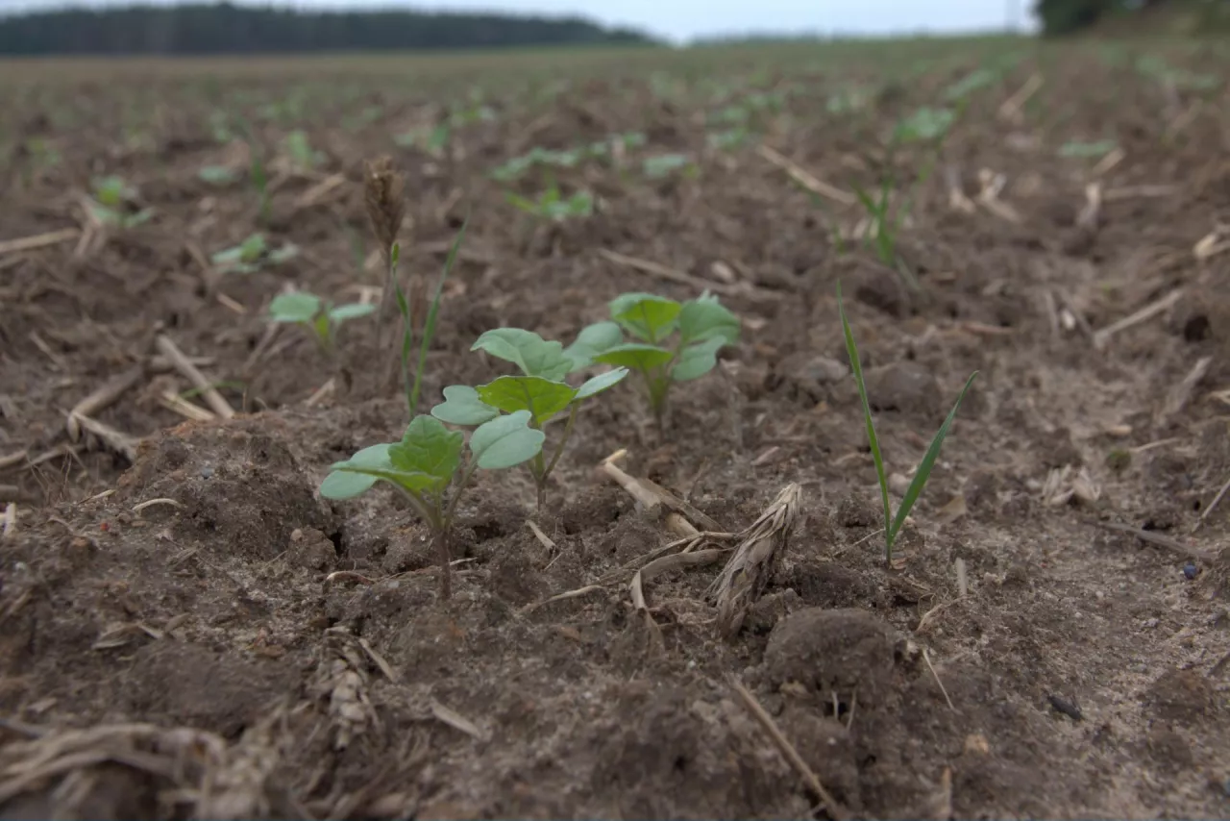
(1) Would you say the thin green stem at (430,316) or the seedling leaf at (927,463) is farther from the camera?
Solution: the thin green stem
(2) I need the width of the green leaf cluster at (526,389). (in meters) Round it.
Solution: 0.06 m
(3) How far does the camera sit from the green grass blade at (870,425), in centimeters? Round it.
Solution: 33 cm
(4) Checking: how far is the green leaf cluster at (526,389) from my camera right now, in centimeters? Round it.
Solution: 34 cm
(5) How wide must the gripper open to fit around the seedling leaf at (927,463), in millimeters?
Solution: 4 mm
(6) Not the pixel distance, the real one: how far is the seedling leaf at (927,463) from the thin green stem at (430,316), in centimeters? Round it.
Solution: 17 cm
